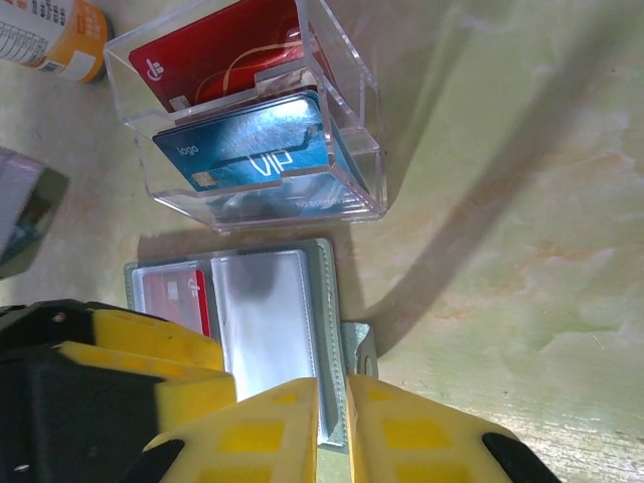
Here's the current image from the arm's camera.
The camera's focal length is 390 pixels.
Input: If a grasp were aimed at the exact centre of this view, on which side of the gripper would the red credit card at pixel (175, 296) be, right or left?
Options: left | right
Output: left
Input: Going from the top of the image toward the bottom, which do you get to later: the blue card printed VIP at pixel (254, 145) or the red credit card at pixel (175, 296)?
Options: the red credit card | the blue card printed VIP
Output: the red credit card
